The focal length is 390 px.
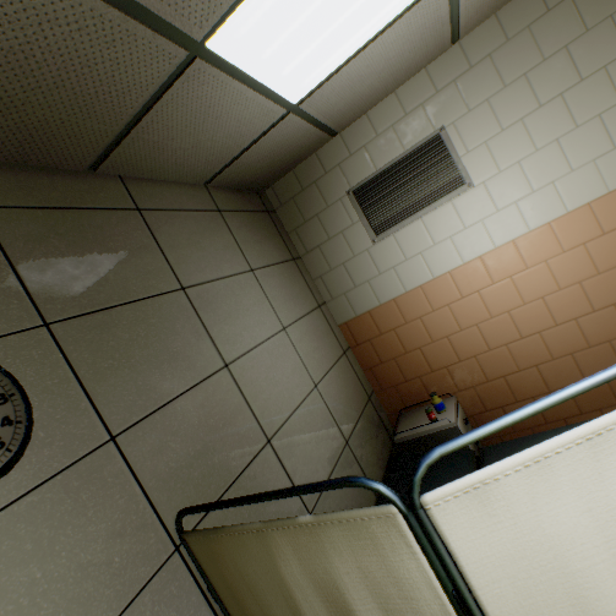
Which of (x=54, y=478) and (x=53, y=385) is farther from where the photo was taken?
(x=53, y=385)

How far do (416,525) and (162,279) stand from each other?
166cm

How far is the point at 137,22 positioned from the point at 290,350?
6.51 ft

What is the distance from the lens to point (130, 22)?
1.33 meters

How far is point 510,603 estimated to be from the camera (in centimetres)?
88

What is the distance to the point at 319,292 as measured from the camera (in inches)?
149

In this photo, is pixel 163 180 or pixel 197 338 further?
pixel 163 180

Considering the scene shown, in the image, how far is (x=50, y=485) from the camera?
1.14 metres

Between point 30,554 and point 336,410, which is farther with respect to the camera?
point 336,410

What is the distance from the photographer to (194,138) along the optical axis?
7.25 ft

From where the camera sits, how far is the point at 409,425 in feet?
10.9

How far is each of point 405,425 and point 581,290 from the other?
1657mm

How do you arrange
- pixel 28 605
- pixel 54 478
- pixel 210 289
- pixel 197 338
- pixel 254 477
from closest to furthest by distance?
pixel 28 605, pixel 54 478, pixel 254 477, pixel 197 338, pixel 210 289

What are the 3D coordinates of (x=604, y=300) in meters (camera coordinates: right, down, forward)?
(2.16, -0.04, 3.07)

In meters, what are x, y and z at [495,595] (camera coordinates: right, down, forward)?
(0.43, 0.66, 0.88)

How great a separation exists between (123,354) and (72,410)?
13.3 inches

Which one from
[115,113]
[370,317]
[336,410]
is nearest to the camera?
[115,113]

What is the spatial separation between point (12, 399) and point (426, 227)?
3.07m

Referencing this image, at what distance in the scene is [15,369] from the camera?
1.22 meters

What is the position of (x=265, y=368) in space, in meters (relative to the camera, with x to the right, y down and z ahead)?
(-0.28, 0.38, 2.44)

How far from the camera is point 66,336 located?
1.42m

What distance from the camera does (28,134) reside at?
1498 millimetres

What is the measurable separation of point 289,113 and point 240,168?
0.56 metres
